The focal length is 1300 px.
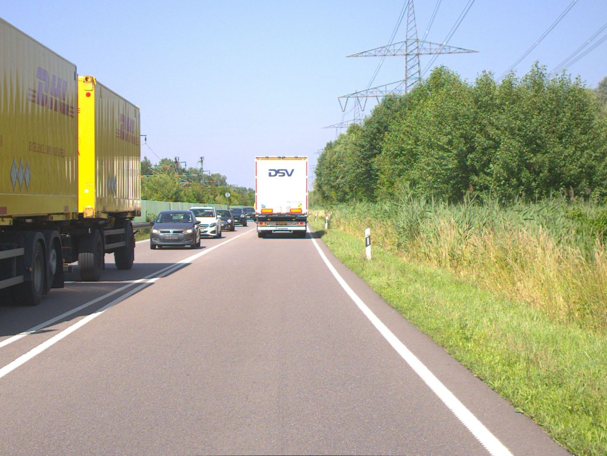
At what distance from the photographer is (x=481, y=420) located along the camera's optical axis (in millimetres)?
9335

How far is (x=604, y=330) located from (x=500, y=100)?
33355mm

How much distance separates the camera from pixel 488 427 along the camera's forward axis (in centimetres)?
901

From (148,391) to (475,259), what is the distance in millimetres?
17204

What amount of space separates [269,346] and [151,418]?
16.1 feet

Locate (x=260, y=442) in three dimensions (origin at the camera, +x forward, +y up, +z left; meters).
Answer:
(8.40, -1.38, 0.27)

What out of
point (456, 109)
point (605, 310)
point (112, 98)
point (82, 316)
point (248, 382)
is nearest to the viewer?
point (248, 382)

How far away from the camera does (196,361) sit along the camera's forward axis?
42.0 ft

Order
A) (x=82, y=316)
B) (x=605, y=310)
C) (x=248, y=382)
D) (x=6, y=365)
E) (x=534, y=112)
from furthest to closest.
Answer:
1. (x=534, y=112)
2. (x=82, y=316)
3. (x=605, y=310)
4. (x=6, y=365)
5. (x=248, y=382)

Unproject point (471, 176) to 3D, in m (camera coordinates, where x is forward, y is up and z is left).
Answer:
(48.27, 1.90, -6.23)

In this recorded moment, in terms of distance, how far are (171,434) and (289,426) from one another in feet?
2.76

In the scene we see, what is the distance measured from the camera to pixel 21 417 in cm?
939

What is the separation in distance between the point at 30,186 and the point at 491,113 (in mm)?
31544

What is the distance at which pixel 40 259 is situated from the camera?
19734 mm

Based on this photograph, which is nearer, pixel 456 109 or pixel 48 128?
pixel 48 128

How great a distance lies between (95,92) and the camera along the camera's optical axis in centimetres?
2395

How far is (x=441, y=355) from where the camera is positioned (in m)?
13.5

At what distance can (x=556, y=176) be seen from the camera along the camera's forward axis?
4477 cm

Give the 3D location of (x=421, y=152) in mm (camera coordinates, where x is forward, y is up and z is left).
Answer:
(57933, 3345, -5255)

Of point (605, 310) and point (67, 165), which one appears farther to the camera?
point (67, 165)

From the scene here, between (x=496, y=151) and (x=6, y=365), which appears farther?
(x=496, y=151)

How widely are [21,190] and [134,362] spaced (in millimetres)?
5757

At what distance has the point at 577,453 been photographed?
315 inches
